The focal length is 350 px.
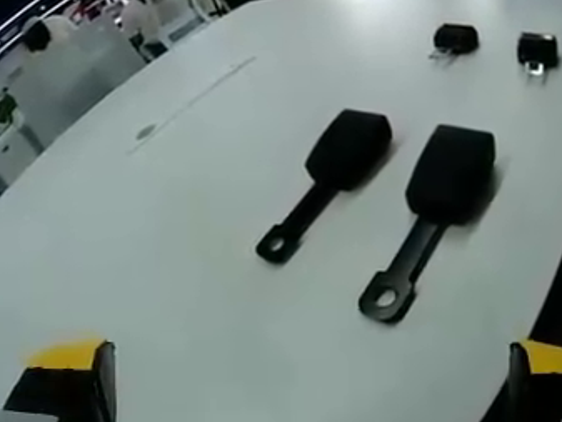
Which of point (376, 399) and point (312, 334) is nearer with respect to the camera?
point (376, 399)

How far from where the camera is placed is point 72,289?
0.359 m

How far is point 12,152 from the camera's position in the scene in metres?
1.319

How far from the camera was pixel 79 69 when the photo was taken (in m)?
1.066

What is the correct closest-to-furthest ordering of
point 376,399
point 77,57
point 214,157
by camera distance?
point 376,399 → point 214,157 → point 77,57

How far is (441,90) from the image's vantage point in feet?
1.091

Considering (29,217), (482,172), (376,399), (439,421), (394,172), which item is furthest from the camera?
(29,217)

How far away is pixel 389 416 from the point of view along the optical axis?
0.167 metres

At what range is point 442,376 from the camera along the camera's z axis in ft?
0.555

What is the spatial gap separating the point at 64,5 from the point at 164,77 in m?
5.945

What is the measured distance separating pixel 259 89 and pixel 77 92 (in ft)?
3.110

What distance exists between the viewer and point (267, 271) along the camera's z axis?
273mm

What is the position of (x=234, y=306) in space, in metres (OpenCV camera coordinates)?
(-0.036, 0.073, 0.262)

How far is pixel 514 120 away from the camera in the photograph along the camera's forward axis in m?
0.264

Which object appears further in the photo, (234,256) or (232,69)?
(232,69)

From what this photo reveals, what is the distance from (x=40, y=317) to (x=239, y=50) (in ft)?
1.989

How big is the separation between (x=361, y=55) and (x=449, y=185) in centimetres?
30.6

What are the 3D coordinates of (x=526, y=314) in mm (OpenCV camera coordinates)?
(142, 66, 167)

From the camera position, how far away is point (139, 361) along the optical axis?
0.848 ft

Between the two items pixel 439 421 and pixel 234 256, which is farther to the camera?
pixel 234 256

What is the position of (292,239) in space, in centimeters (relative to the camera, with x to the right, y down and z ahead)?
(0.9, 2.3, 27.9)

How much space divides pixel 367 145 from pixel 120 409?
0.990 feet

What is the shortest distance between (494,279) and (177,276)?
10.01 inches
